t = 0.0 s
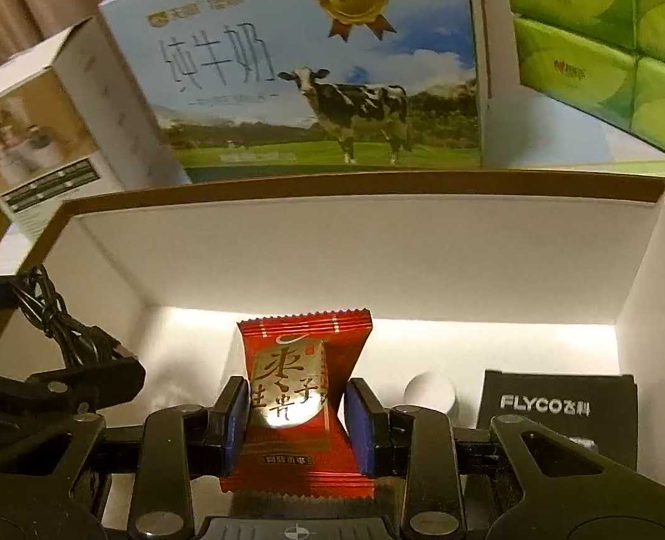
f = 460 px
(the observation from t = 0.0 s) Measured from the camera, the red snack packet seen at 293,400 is 0.127 m away.
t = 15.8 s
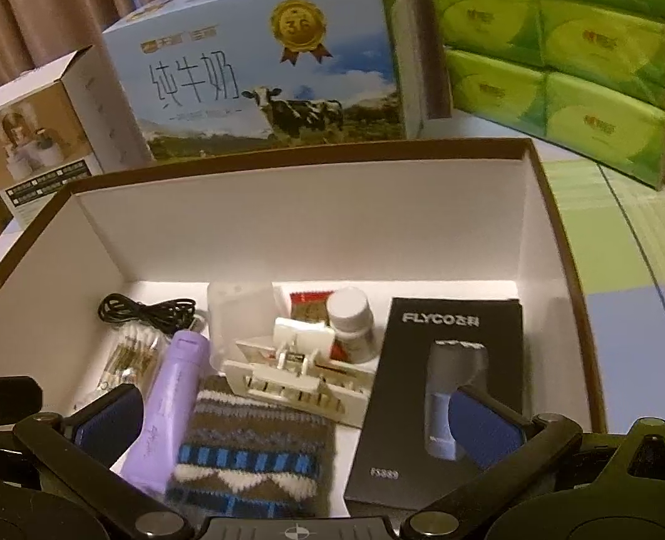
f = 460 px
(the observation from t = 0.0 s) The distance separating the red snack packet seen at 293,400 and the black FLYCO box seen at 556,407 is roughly 0.131 m.
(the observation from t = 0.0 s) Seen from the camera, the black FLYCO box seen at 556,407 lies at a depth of 0.189 m.
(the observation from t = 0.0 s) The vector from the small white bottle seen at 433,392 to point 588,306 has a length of 0.112 m.
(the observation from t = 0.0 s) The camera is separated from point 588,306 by 0.240 m.
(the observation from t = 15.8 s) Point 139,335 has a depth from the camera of 0.320 m.
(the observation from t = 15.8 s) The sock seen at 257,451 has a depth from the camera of 0.243 m.
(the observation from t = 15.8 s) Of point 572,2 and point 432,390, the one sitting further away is point 572,2.
